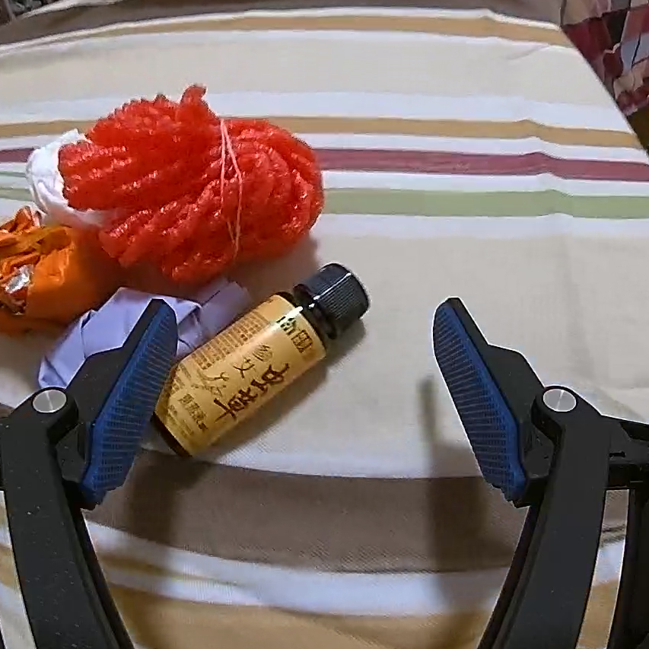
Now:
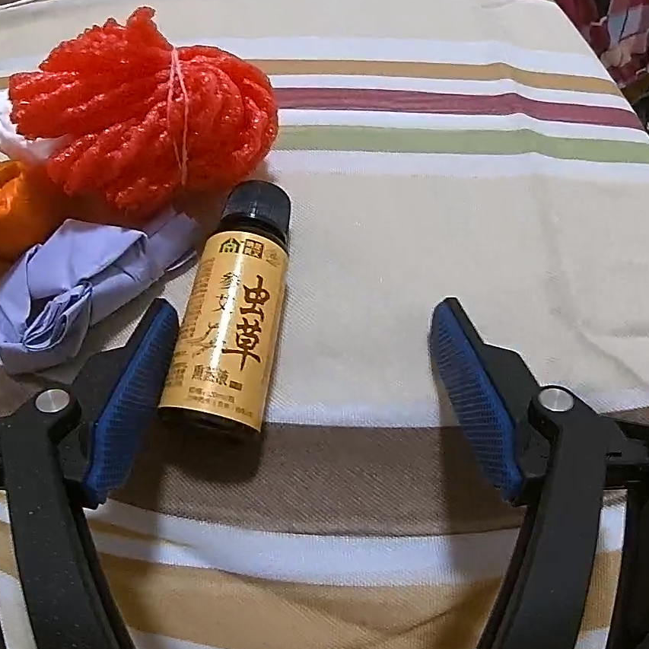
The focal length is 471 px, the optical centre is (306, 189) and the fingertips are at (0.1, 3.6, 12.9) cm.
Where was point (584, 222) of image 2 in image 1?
[603, 278]
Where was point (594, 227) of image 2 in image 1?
[612, 284]
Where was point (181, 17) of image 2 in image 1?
[212, 68]
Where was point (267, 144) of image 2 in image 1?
[313, 217]
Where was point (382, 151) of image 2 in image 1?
[414, 214]
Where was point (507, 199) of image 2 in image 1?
[530, 258]
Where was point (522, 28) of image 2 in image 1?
[546, 80]
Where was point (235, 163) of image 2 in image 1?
[284, 235]
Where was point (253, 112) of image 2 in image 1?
[301, 186]
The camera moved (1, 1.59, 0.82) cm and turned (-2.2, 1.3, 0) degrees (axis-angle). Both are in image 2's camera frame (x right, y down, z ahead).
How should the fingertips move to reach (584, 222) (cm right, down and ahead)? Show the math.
Same point in image 1: (603, 278)
Lens distortion: too large to triangulate
Depth by eye ≈ 13.7 cm
Right of the camera ≈ 9.3 cm
Down from the camera ≈ 1.1 cm
From the fingertips = (right, down, depth) - fingertips = (9.3, 1.1, 13.7) - (0.1, 3.6, 12.9) = (9.2, -2.5, 0.8) cm
Between the fingers? no
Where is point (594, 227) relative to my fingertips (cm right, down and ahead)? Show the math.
Same point in image 1: (612, 284)
Lens distortion: too large to triangulate
Depth by eye ≈ 13.5 cm
Right of the camera ≈ 9.6 cm
Down from the camera ≈ 1.2 cm
From the fingertips = (right, down, depth) - fingertips = (9.6, 1.2, 13.5) - (0.1, 3.6, 12.9) = (9.5, -2.4, 0.6) cm
Between the fingers? no
